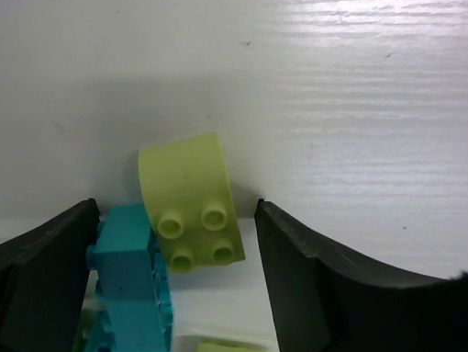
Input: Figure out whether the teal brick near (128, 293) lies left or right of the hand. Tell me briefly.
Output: That's left.
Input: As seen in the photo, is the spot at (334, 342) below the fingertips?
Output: Yes.
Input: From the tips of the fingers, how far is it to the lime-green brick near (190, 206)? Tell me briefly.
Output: approx 0.028 metres
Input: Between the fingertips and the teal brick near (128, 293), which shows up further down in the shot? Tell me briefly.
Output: The teal brick near (128, 293) is further down in the shot.
